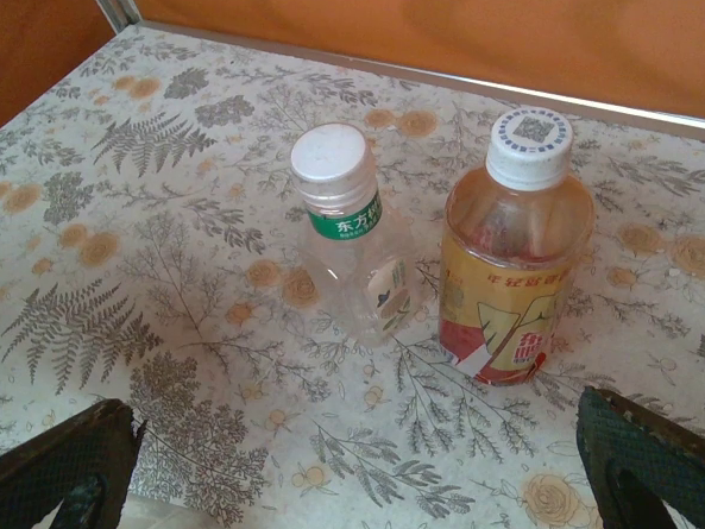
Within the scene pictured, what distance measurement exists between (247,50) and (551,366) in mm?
515

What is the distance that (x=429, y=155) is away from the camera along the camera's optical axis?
1.405ft

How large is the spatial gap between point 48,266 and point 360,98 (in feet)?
1.159

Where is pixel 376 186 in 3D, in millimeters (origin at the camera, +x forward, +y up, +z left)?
(234, 39, -12)

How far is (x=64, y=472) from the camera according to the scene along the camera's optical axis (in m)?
0.073

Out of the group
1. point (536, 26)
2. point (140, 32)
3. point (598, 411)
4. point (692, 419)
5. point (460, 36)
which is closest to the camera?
point (598, 411)

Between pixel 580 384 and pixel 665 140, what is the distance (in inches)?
9.40

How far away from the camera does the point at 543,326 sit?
23.3 cm

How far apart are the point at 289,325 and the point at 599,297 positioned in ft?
0.737

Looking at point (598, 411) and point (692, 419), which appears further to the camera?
point (692, 419)

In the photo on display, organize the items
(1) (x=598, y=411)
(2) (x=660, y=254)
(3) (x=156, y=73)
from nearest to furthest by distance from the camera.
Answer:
(1) (x=598, y=411) → (2) (x=660, y=254) → (3) (x=156, y=73)

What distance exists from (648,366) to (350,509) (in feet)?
0.678

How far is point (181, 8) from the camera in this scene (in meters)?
0.665

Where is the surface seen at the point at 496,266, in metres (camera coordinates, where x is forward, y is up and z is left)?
(0.197, -0.001, -0.061)

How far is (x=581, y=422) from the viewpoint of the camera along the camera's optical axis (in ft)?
0.309

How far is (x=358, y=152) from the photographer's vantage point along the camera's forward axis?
213 mm

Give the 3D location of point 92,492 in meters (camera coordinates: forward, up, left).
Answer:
(0.083, -0.041, 0.047)

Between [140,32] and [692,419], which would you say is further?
[140,32]

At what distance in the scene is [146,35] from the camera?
2.155ft

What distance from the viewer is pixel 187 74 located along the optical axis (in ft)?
1.900

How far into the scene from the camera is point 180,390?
1.112ft

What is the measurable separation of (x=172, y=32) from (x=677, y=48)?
23.82 inches

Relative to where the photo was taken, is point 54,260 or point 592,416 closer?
point 592,416
